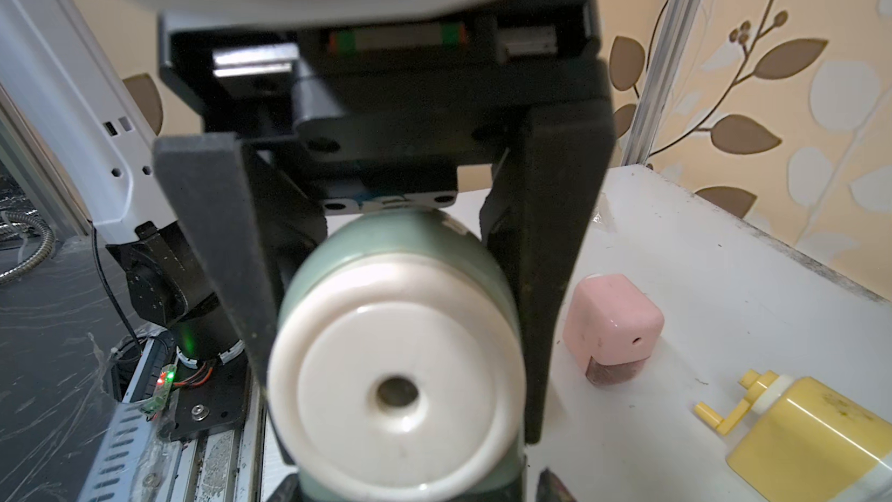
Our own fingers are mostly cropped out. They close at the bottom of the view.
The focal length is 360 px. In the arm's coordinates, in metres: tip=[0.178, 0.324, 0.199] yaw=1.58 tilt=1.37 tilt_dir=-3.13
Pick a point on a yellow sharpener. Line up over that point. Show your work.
Yellow sharpener: pixel (821, 456)
Where the gripper would land: (424, 499)
Gap right in the picture ≈ 0.254 m
Gap up in the picture ≈ 0.082 m
Picture right, in the arm's axes = (cos(yaw), sin(yaw)) = (cos(1.58), sin(1.58)) = (-0.009, 1.000)
Picture up, in the arm's axes = (-sin(yaw), cos(yaw)) = (-1.000, -0.009)
Move = gap right · picture right + gap up · picture up = 0.254 · (-0.009, 1.000) + 0.082 · (-1.000, -0.009) = (-0.084, 0.253) m
Goal = tip + move = (0.178, 0.324) + (-0.084, 0.253) = (0.094, 0.577) m
Distance to move = √((-0.084)² + 0.253²) = 0.267 m
Lined up before moving (within 0.02 m)? 0.267 ≥ 0.02, so no
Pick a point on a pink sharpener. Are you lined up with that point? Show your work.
Pink sharpener: pixel (612, 328)
Where the gripper would land: (424, 499)
Gap right in the picture ≈ 0.158 m
Gap up in the picture ≈ 0.184 m
Picture right, in the arm's axes = (cos(yaw), sin(yaw)) = (cos(1.58), sin(1.58)) = (-0.009, 1.000)
Picture up, in the arm's axes = (-sin(yaw), cos(yaw)) = (-1.000, -0.009)
Move = gap right · picture right + gap up · picture up = 0.158 · (-0.009, 1.000) + 0.184 · (-1.000, -0.009) = (-0.185, 0.156) m
Goal = tip + move = (0.178, 0.324) + (-0.185, 0.156) = (-0.007, 0.480) m
Distance to move = √((-0.185)² + 0.156²) = 0.242 m
Lined up (within 0.02 m)? 0.242 ≥ 0.02, so no
